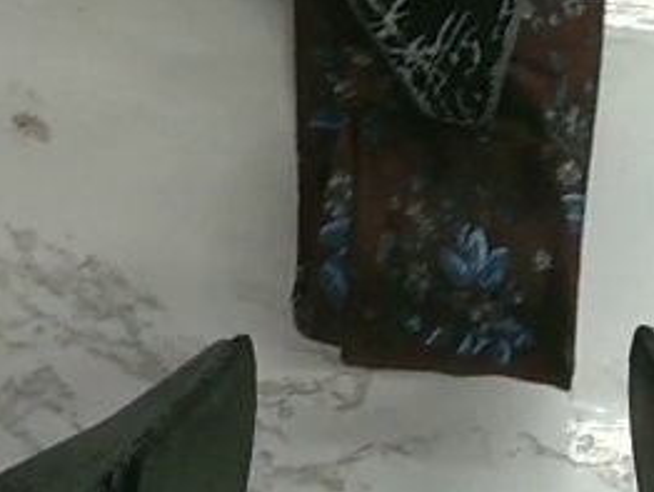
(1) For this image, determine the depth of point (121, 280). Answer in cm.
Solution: Roughly 18.9 cm.
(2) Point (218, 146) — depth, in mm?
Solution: Depth: 186 mm.
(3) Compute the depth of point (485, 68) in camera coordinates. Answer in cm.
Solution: Roughly 16.2 cm from the viewpoint.
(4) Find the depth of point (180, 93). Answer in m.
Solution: Roughly 0.186 m from the viewpoint.
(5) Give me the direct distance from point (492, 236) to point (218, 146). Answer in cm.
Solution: They're about 5.6 cm apart.
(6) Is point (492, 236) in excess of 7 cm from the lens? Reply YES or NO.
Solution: YES
